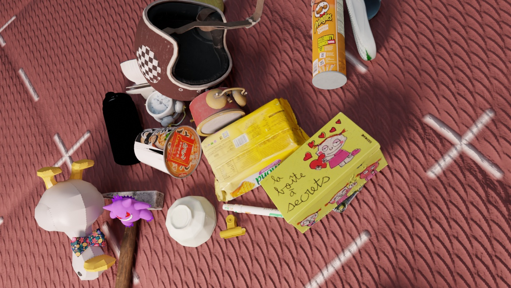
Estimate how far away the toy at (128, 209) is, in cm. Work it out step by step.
Edge pixels: (109, 204), (150, 221)
Actual size across the view ≈ 10.0 cm
Size in the image = √((150 − 109)² + (221 − 204)²) = 44 px
Focal length ≈ 370 px
Distance from the camera = focal length × actual size / size in the image = 370 × 10.0 / 44 = 84.1 cm
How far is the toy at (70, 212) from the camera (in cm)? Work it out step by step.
Edge pixels: (59, 166), (81, 279)
Actual size across the view ≈ 26.2 cm
Size in the image = √((81 − 59)² + (279 − 166)²) = 115 px
Distance from the camera = focal length × actual size / size in the image = 370 × 26.2 / 115 = 84.3 cm
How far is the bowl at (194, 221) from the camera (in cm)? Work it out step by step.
Edge pixels: (191, 195), (191, 247)
Actual size across the view ≈ 11.5 cm
Size in the image = 247 − 195 = 52 px
Distance from the camera = focal length × actual size / size in the image = 370 × 11.5 / 52 = 81.8 cm
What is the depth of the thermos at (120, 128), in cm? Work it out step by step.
Edge pixels: (113, 91), (130, 165)
Actual size across the view ≈ 19.6 cm
Size in the image = √((130 − 113)² + (165 − 91)²) = 76 px
Distance from the camera = focal length × actual size / size in the image = 370 × 19.6 / 76 = 95.4 cm
